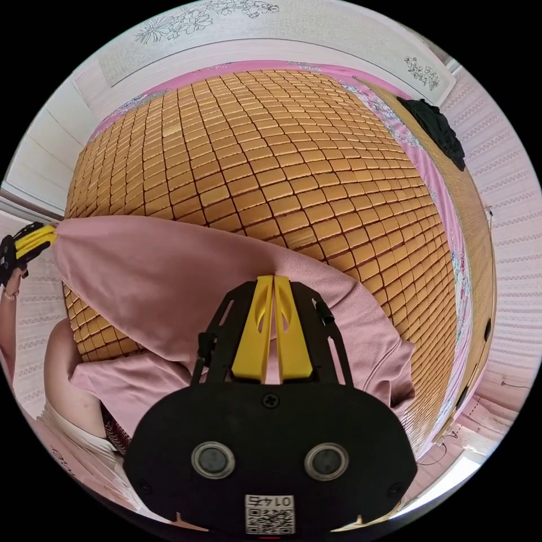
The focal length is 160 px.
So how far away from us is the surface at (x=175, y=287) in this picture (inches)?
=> 6.1 in
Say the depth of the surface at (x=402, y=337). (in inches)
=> 7.7 in
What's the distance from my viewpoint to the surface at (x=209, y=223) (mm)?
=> 169 mm
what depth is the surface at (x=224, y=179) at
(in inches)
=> 6.9 in
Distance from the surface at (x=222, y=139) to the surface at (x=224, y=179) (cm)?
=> 7.9 cm
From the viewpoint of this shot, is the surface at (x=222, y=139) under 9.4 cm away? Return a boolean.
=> false
